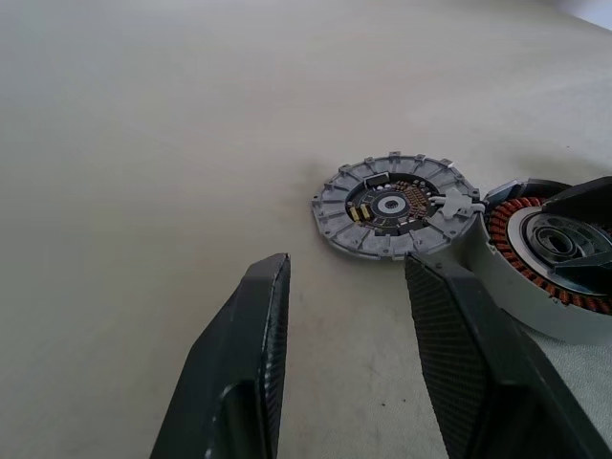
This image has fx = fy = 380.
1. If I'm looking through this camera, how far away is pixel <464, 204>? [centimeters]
About 19.0 cm.
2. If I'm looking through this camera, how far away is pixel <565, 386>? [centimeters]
About 6.4 cm.
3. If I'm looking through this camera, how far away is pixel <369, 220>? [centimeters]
About 20.4 cm.
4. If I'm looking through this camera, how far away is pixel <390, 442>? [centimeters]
About 13.6 cm.
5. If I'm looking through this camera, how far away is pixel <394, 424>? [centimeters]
About 14.0 cm.
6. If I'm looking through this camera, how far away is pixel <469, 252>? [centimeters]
About 19.2 cm.
